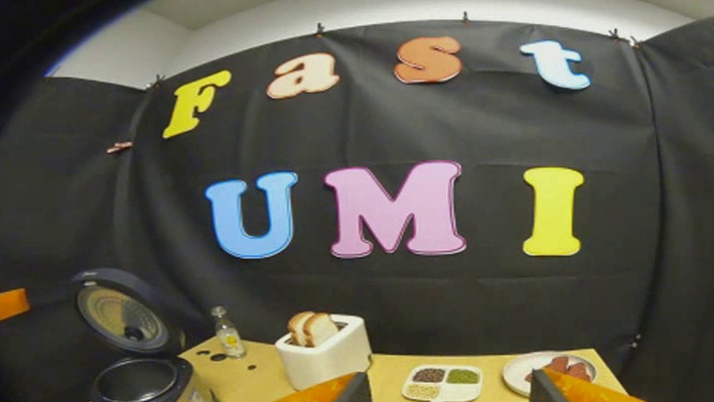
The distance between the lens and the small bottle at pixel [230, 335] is 0.746 meters.
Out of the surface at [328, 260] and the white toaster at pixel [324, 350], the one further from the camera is the surface at [328, 260].
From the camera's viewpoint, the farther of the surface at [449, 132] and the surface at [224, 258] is the surface at [224, 258].
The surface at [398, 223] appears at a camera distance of 0.766 meters.
